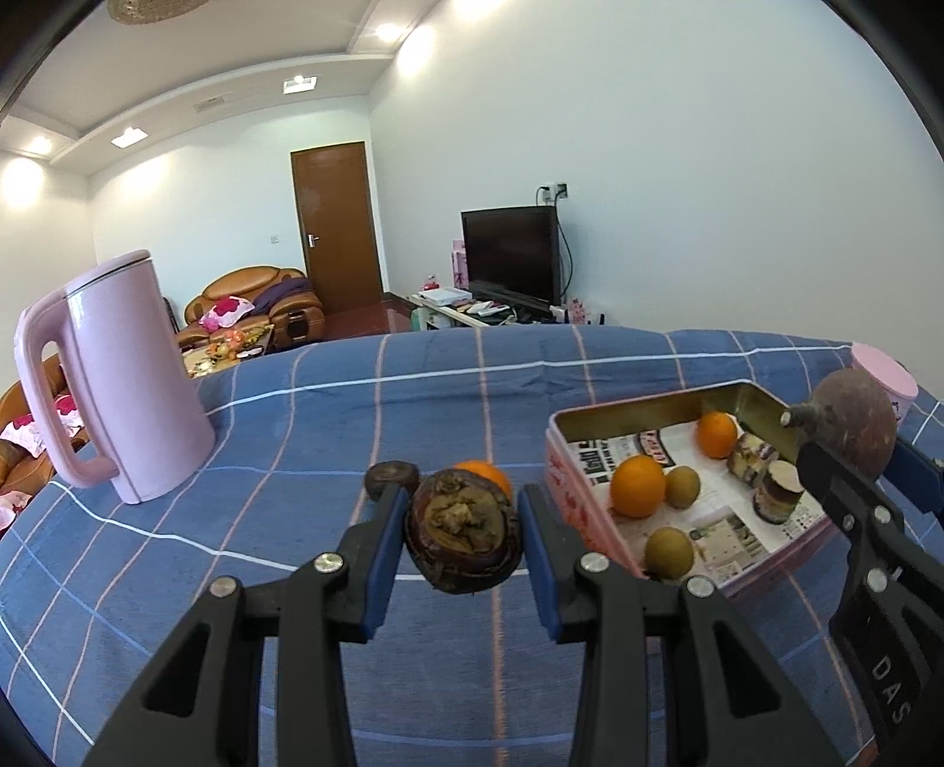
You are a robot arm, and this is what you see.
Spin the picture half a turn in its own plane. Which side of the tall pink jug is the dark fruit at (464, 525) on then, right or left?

left

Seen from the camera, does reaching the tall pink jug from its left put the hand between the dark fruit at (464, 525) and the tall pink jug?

no

